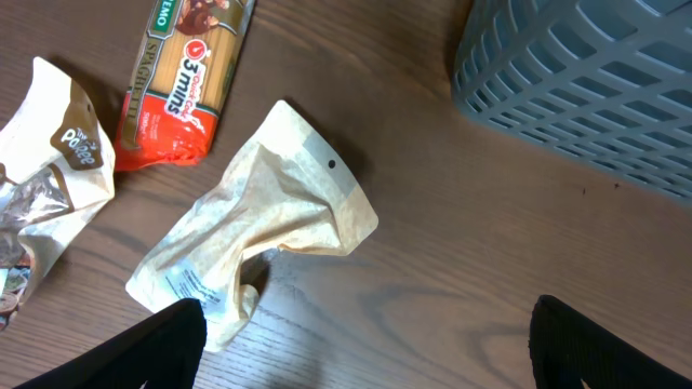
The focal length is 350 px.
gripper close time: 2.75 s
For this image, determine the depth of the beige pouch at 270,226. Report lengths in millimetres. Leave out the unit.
293
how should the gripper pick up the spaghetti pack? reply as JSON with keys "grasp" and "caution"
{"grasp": "close the fingers across the narrow width, near the middle of the pack", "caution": "use light force, dry pasta snaps easily"}
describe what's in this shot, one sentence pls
A pack of spaghetti, a crumpled pale pouch and a partly visible printed pouch lie on a brown surface near a grey slotted basket, with two dark gripper fingers at the bottom edge.
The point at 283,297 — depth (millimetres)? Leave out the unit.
336
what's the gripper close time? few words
2.75 s
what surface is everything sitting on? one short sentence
Everything is on a brown wood-grain surface.
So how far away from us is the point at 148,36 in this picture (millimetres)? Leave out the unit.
307
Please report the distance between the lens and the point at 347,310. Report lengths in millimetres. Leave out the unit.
341
